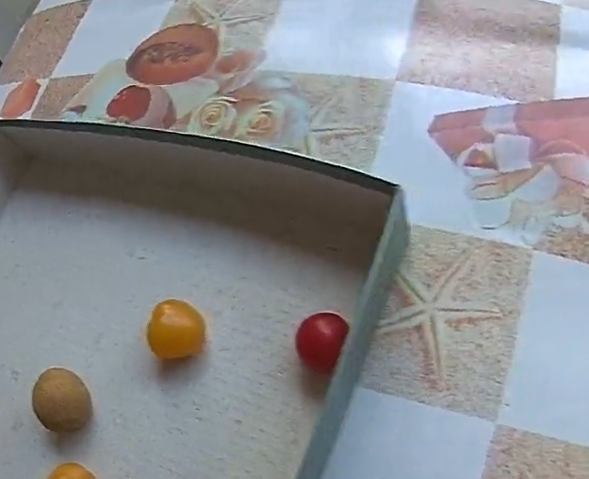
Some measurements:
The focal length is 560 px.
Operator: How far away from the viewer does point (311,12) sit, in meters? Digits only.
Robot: 0.258
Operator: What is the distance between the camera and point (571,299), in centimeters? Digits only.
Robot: 17.8
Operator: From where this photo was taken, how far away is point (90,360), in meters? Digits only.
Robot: 0.217
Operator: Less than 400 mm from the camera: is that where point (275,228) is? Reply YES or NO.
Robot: YES
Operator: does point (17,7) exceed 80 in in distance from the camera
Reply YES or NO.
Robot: NO
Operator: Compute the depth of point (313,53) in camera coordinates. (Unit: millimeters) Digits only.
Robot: 247
